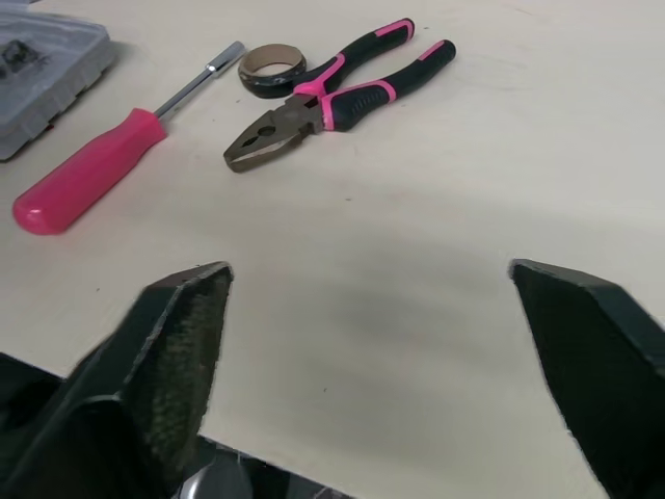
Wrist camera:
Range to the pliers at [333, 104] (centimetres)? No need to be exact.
22 cm
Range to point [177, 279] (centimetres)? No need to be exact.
8 cm
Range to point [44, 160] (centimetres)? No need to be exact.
23 cm
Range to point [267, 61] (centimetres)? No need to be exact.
27 cm
